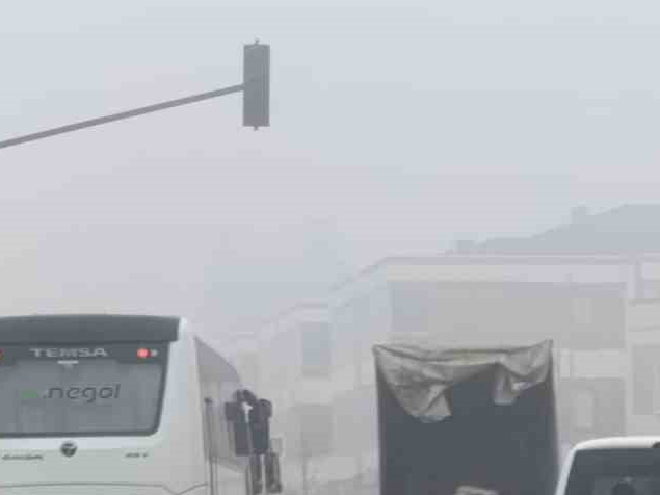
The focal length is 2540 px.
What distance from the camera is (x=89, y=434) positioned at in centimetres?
2235

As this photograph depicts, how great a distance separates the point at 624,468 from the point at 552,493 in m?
15.2

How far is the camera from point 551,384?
106 ft

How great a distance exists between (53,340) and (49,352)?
0.38 ft

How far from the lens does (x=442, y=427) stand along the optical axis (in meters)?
32.2

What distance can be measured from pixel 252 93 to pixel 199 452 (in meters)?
10.2

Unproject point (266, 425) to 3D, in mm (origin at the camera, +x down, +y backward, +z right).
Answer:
(2073, -29556, -738)

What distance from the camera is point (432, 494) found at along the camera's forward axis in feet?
105

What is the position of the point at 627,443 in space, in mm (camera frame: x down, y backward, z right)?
(1328, -17201, 2017)

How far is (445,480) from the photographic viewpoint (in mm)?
31994

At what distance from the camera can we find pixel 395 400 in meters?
32.2

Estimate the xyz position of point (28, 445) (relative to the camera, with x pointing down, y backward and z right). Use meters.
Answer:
(1.74, -22.30, -2.64)

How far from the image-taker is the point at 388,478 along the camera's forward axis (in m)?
31.8

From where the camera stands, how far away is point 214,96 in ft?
106

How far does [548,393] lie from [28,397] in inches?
435

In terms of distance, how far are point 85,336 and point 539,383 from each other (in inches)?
418

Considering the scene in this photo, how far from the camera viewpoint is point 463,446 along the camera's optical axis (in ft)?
105
